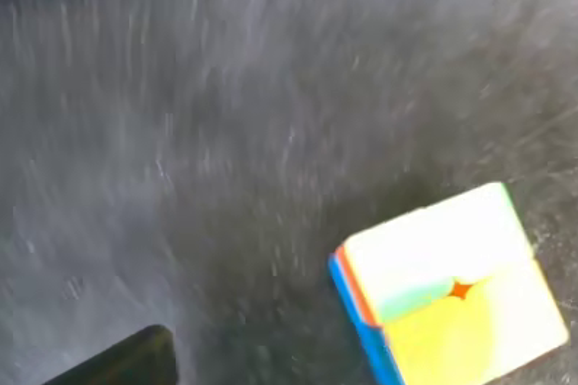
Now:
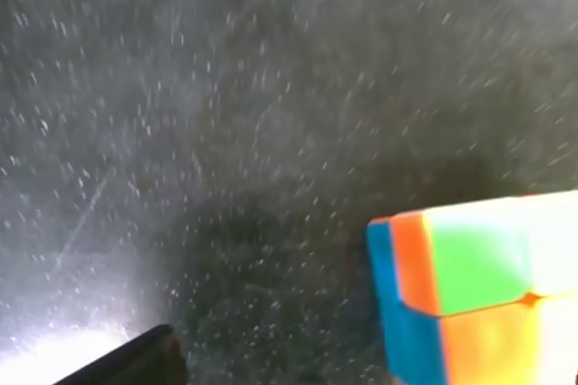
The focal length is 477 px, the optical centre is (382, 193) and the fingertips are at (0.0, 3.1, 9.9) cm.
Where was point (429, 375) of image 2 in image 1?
[392, 378]
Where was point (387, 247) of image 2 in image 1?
[341, 276]
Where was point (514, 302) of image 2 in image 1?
[446, 296]
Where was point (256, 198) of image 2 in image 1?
[223, 262]
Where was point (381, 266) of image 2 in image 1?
[344, 294]
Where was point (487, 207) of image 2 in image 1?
[399, 221]
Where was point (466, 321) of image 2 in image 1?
[406, 324]
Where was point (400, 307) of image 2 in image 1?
[363, 326]
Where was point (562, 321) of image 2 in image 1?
[495, 302]
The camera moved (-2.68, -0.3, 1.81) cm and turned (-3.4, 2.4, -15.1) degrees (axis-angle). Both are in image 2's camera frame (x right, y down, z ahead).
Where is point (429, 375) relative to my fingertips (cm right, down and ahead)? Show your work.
In image 1: (392, 378)
Lens distortion: small
With the camera's turn undone = (392, 378) rotated by (3.4, -2.4, 15.1) degrees = (328, 341)
Shift in x = 328 − 429 = -101 px
Pixels from centre = 328 − 382 = -54 px
Depth = (focal length × move right − pixels from centre × move ahead) / shift = (477 × (-2.68) − (-54) × 1.81) / (-101) = (-1278.36 − (-97.74)) / (-101) = -1180.62 / (-101) = 11.7 cm
Right of the camera = (x − centre x) × depth / focal length = (429 − 382) × 11.7 / 477 = 1.2 cm
Down from the camera = (y − centre y) × depth / focal length = (375 − 193) × 11.7 / 477 = 4.5 cm
From the fingertips = (right, down, depth) − fingertips = (1.2, 4.5, 11.7) − (0.0, 3.1, 9.9) = (1.2, 1.4, 1.8) cm
Between the fingers? no
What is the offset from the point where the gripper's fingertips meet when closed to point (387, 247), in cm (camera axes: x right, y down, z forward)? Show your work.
In image 1: (341, 276)
Lens distortion: small
With the camera's turn undone = (341, 276) rotated by (3.4, -2.4, 15.1) degrees = (305, 232)
Shift in x = 305 − 387 = -82 px
Pixels from centre = 305 − 382 = -77 px
Depth = (focal length × move right − pixels from centre × move ahead) / shift = (477 × (-2.68) − (-77) × 1.81) / (-82) = (-1278.36 − (-139.37)) / (-82) = -1138.99 / (-82) = 13.9 cm
Right of the camera = (x − centre x) × depth / focal length = (387 − 382) × 13.9 / 477 = 0.1 cm
Down from the camera = (y − centre y) × depth / focal length = (247 − 193) × 13.9 / 477 = 1.6 cm
From the fingertips = (right, down, depth) − fingertips = (0.1, 1.6, 13.9) − (0.0, 3.1, 9.9) = (0.1, -1.5, 4.0) cm
Between the fingers? no
